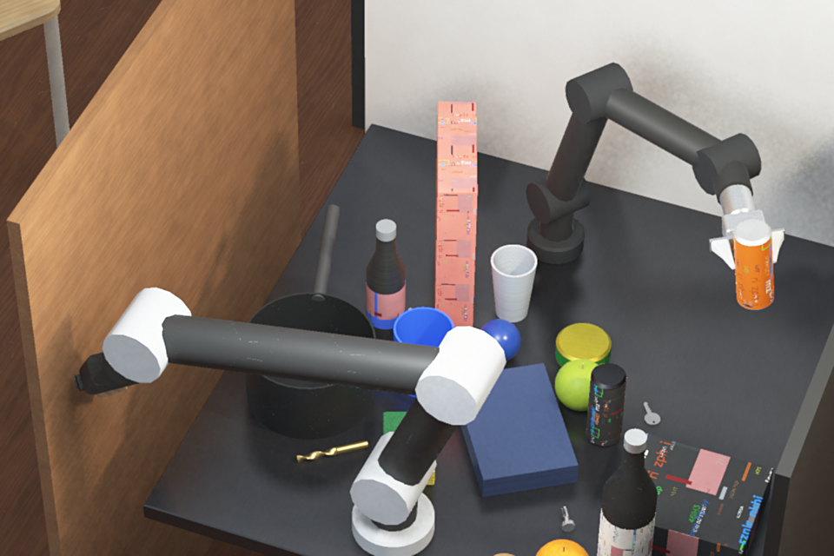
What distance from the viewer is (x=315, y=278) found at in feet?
14.091

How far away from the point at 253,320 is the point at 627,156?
716 millimetres

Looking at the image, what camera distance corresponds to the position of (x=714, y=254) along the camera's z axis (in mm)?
4506

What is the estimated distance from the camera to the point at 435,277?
4351mm

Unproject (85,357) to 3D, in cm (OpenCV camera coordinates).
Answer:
(-48.8, 11.7, 414.6)

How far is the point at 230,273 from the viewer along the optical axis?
15.370 ft

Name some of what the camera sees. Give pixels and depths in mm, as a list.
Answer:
- box (520, 435): 4174 mm
- can (605, 404): 4143 mm

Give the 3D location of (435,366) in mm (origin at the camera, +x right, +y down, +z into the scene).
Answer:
(25, 118, 3767)

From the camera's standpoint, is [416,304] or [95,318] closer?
[95,318]

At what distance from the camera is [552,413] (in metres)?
4.205

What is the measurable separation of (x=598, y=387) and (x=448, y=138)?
44.9 centimetres

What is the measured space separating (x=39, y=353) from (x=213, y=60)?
24.00 inches

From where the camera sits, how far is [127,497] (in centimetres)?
449.0

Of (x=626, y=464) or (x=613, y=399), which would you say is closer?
(x=626, y=464)

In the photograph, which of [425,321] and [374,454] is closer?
[374,454]

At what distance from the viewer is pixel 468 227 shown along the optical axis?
4.221 meters

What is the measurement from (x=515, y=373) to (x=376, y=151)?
58.1 centimetres

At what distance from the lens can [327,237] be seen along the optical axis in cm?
433.3
